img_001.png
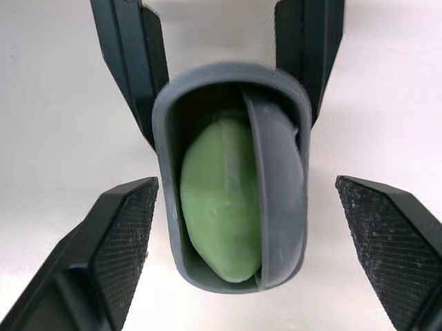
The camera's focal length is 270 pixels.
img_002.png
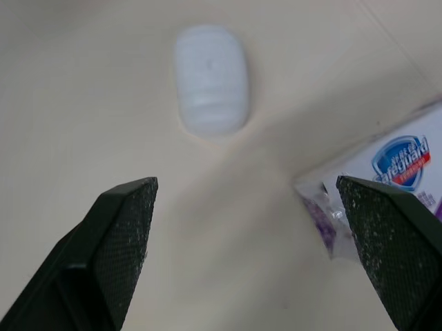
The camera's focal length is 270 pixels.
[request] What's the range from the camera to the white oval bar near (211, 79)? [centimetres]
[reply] Maybe 17.1 cm.
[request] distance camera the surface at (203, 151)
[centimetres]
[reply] Maybe 18.7 cm.
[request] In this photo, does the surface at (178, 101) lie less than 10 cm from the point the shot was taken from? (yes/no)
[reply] No.
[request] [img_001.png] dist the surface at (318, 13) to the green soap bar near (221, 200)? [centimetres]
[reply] That's roughly 5.9 cm.
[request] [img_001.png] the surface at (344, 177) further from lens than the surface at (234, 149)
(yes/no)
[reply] Yes.
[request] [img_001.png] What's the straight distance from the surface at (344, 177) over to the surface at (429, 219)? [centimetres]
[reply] It's about 3.6 cm.
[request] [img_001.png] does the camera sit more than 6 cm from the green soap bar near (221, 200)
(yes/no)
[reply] Yes.
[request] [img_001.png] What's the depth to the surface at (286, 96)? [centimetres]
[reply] Close to 7.7 cm.
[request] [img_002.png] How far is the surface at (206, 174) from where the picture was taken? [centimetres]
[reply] 18.5 cm.
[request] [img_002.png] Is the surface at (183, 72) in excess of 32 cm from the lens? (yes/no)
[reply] No.
